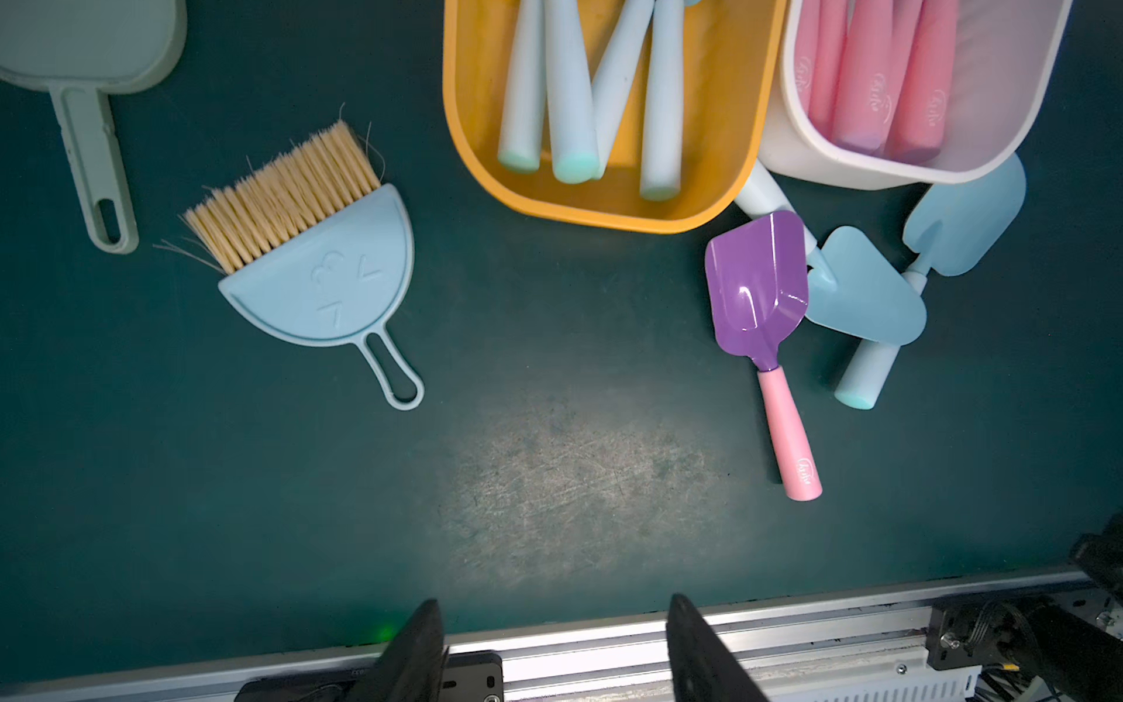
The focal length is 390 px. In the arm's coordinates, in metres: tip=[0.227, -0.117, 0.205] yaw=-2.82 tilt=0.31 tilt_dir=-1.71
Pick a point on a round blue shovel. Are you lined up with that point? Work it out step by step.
Round blue shovel: pixel (965, 224)
Going straight down, the gripper lands at: (518, 389)
Error right in the picture ≈ 0.336 m
Error up in the picture ≈ 0.112 m
Picture right, in the arm's axes = (cos(yaw), sin(yaw)) = (cos(-2.82), sin(-2.82)) = (-0.949, -0.316)
Picture up, in the arm's axes = (-sin(yaw), cos(yaw)) = (0.316, -0.949)
Move = error right × picture right + error up × picture up = 0.336 × (-0.949, -0.316) + 0.112 × (0.316, -0.949) = (-0.283, -0.212) m
Goal = tip + move = (0.227, -0.117) + (-0.283, -0.212) = (-0.056, -0.329) m
Length of the move = √((-0.283)² + (-0.212)²) = 0.354 m
Lined up (within 0.02 m)? 0.354 ≥ 0.02, so no
